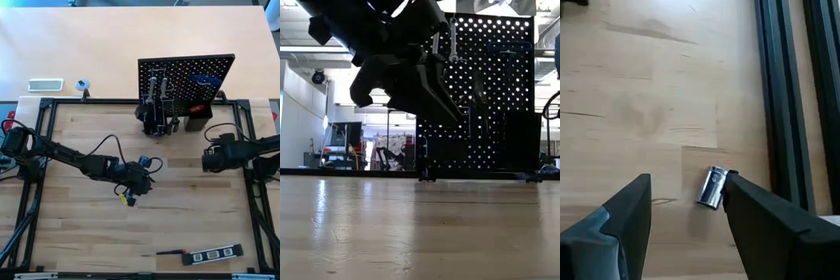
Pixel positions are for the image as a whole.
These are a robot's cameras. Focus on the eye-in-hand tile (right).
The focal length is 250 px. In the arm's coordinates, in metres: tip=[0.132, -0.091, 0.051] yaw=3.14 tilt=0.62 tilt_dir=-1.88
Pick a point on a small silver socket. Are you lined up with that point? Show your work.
Small silver socket: at (711, 187)
Where the gripper would land if lowered straight down: (659, 190)
Offset right in the image: about 0.034 m
Offset up in the image: about 0.002 m
Image right, in the arm's axes = (cos(yaw), sin(yaw)) = (cos(3.14), sin(3.14)) = (-1.000, 0.002)
Image up, in the arm's axes = (-sin(yaw), cos(yaw)) = (-0.002, -1.000)
Move = offset right * image right + offset up * image up = 0.034 * (-1.000, 0.002) + 0.002 * (-0.002, -1.000) = (-0.034, -0.002) m
Goal = tip + move = (0.132, -0.091) + (-0.034, -0.002) = (0.098, -0.093) m
Distance to move = sqrt((-0.034)^2 + (-0.002)^2) = 0.034 m
Lined up (within 0.02 m)? 0.034 >= 0.02, so no
